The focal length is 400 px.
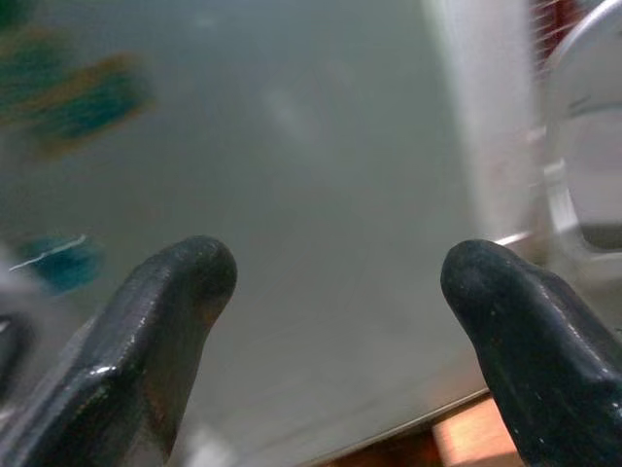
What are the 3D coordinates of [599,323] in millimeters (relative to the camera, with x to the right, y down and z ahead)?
(46, 15, 63)

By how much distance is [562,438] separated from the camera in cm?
6.2

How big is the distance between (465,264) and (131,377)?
7.2 centimetres

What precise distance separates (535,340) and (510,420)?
0.062 feet

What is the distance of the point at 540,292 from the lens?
2.74 inches

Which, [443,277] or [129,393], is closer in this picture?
[129,393]

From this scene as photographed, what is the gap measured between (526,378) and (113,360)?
0.225 feet

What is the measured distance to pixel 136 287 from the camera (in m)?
0.068

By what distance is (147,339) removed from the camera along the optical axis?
62mm

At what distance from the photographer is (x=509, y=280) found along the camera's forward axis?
0.077 meters

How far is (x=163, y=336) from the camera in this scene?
0.217ft

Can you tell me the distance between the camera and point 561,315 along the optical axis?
0.210ft

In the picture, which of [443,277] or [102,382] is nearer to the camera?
[102,382]

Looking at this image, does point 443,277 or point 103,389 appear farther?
point 443,277

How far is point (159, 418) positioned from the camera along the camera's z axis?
67 mm

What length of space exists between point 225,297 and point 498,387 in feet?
0.207

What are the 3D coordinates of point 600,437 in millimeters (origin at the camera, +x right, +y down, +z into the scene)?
(41, 29, 56)

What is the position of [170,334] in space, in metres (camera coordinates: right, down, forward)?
(-0.025, 0.018, 0.069)

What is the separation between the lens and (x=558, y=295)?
0.222 ft

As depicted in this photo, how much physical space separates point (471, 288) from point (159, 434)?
0.225 feet
